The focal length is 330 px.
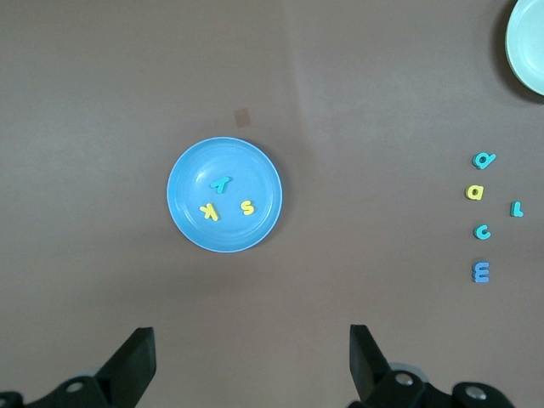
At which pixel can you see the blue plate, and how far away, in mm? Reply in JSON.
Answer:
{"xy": [191, 183], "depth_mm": 578}

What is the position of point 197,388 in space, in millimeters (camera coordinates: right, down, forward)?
(-151, 354, 642)

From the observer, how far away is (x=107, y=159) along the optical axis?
587 millimetres

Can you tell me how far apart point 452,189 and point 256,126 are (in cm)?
35.7

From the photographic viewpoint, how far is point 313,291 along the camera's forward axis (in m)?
0.60

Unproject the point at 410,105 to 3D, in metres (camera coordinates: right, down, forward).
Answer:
(0.229, -0.171, 0.552)

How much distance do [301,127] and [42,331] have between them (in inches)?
24.94

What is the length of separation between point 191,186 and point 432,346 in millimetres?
530

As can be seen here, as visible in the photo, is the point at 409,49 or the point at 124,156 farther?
the point at 124,156

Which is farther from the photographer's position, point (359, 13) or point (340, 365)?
point (340, 365)

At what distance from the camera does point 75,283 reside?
0.62m

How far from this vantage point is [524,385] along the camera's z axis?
0.61 metres

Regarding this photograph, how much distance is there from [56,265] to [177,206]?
272 millimetres

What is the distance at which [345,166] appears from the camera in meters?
0.57

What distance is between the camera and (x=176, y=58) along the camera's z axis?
21.93 inches

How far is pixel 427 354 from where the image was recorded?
61.2 centimetres

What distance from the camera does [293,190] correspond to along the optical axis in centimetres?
58.0
